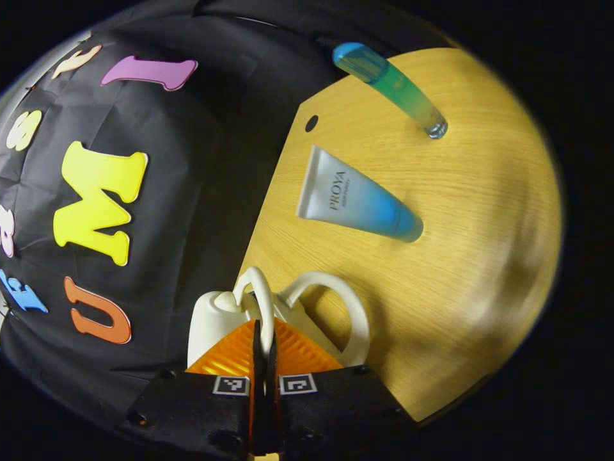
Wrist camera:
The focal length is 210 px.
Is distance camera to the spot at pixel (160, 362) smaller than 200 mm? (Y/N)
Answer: N
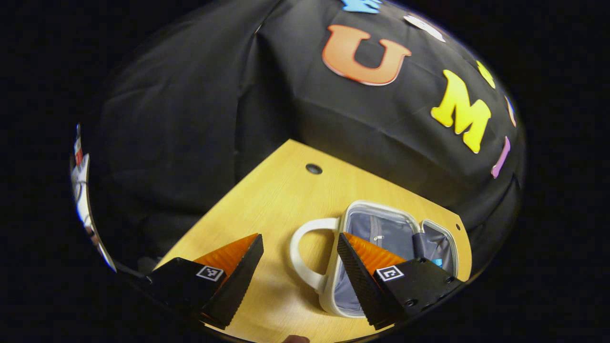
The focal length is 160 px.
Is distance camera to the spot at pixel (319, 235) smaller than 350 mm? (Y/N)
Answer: Y
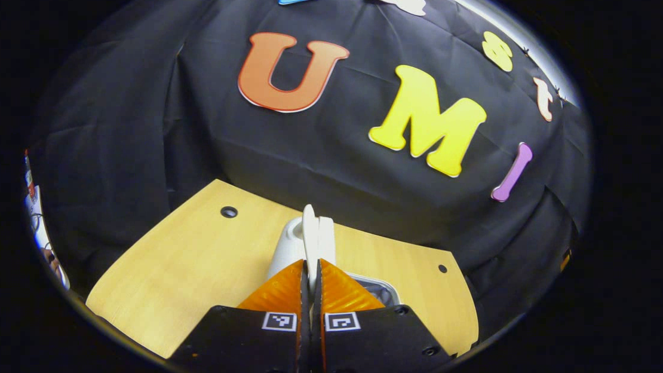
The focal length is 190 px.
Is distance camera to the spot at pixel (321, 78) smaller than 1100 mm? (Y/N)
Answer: Y
